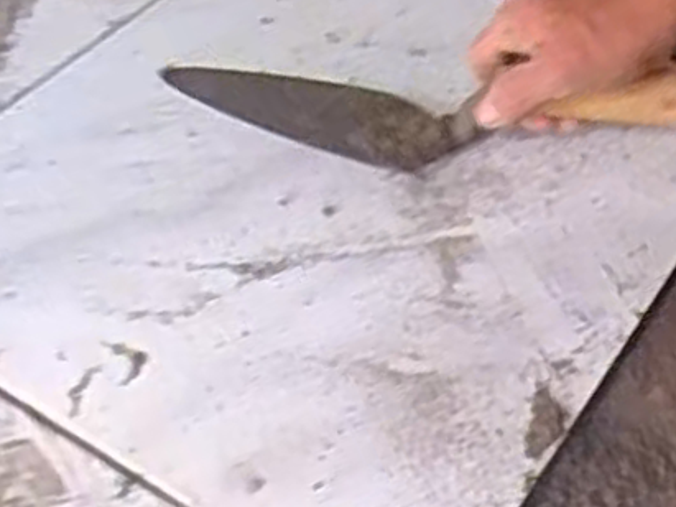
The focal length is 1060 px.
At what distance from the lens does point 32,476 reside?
50.7 centimetres

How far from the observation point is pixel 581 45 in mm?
533

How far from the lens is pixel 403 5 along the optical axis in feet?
2.290

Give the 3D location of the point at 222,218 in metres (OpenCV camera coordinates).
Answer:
(-0.061, -0.019, 0.594)

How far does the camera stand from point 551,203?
22.96 inches

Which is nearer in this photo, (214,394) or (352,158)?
(214,394)

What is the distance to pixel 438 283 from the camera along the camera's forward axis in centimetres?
55.4

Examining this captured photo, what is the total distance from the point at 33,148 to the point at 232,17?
152 millimetres

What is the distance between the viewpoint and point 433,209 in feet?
1.923

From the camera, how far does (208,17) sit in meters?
0.710

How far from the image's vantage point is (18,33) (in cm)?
72.4

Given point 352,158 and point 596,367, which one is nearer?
point 596,367

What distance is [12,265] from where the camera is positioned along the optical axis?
1.931 ft

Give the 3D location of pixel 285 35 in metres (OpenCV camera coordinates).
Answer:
(-0.033, -0.139, 0.690)

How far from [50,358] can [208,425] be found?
8.9 cm

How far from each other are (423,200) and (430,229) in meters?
0.021

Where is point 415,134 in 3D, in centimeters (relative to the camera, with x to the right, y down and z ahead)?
(4.3, -6.7, 59.4)

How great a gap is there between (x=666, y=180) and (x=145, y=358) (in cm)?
29.5

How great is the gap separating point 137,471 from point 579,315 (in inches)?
8.75

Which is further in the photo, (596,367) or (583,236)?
(583,236)

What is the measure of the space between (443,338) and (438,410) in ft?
0.141
